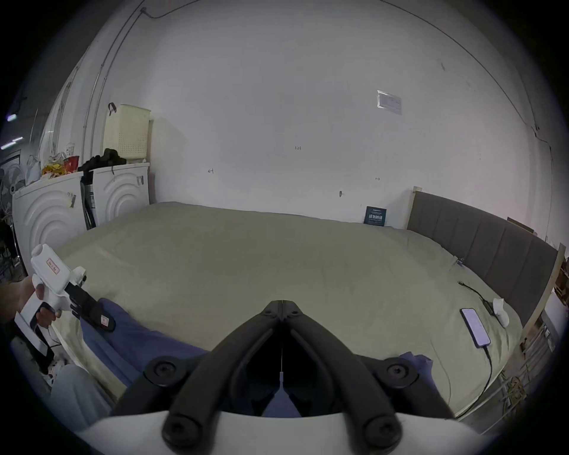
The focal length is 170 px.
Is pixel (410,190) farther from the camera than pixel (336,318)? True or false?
True.
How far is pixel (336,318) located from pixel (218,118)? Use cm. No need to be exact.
139 cm.
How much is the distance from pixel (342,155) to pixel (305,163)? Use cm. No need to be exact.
27 cm.
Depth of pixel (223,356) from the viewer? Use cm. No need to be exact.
5 cm.
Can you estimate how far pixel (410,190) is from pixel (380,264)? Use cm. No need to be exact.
94 cm.
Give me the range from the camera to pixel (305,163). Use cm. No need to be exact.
111 cm.
